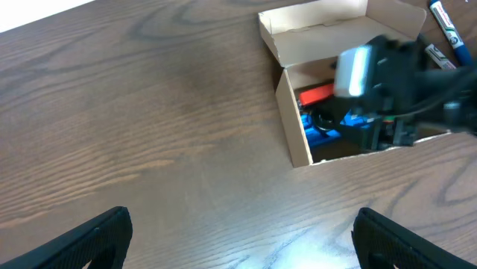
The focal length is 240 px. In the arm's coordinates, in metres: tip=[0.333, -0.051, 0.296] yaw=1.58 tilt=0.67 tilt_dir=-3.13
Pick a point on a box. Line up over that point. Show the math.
Box: pixel (310, 30)
Spot straight below the gripper: (239, 195)
Offset right in the image ≈ 0.121 m
Offset up in the image ≈ 0.280 m
Image right, in the arm's axes = (cos(yaw), sin(yaw)) = (cos(1.58), sin(1.58)) = (-0.009, 1.000)
Image up, in the arm's axes = (-sin(yaw), cos(yaw)) = (-1.000, -0.009)
Move = offset right × image right + offset up × image up = 0.121 × (-0.009, 1.000) + 0.280 × (-1.000, -0.009) = (-0.281, 0.118) m
Target = tip + move = (0.333, -0.051) + (-0.281, 0.118) = (0.052, 0.067) m
Length of the move = √((-0.281)² + 0.118²) = 0.305 m
Lined up to begin with (within 0.02 m)? 0.305 ≥ 0.02, so no
